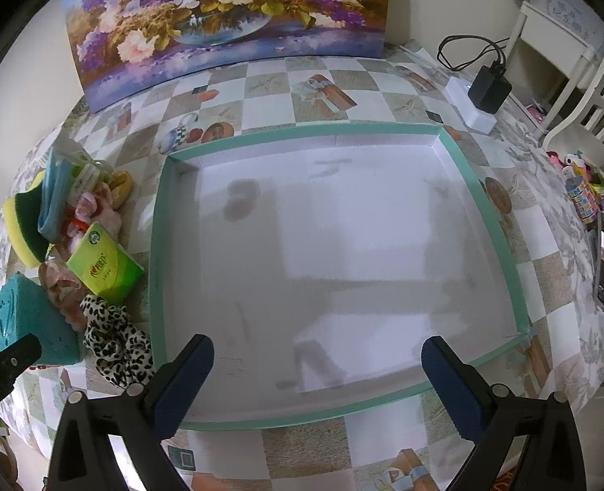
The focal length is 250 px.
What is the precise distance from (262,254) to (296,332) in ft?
0.21

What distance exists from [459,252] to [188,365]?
0.22 meters

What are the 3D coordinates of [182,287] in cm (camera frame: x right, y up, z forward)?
(-9.8, -3.3, 18.6)

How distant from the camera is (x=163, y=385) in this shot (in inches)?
2.58

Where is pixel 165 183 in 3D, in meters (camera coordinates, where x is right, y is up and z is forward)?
(-0.125, 0.059, 0.200)

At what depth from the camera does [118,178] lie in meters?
0.22

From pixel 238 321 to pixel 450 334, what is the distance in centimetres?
16.8

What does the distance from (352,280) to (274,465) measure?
0.16 m

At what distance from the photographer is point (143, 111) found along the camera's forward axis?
11.80 inches

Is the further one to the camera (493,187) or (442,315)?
(493,187)

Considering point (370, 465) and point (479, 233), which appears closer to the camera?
point (370, 465)

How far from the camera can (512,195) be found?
0.752ft

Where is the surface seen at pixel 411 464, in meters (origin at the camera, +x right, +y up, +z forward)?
(0.083, -0.167, 0.122)

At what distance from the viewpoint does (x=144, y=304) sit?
183 mm

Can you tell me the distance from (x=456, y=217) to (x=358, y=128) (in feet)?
0.43

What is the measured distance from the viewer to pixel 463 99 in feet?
0.91

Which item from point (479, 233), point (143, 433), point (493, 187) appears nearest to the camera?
point (143, 433)

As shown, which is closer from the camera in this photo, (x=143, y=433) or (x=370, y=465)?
(x=143, y=433)

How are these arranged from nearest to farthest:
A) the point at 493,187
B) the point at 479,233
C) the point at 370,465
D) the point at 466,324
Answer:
the point at 370,465, the point at 466,324, the point at 479,233, the point at 493,187

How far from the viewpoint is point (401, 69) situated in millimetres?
331

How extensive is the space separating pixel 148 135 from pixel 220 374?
12.14 inches

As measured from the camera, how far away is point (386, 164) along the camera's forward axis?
0.762ft

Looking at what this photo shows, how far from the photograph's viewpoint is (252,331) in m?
0.17
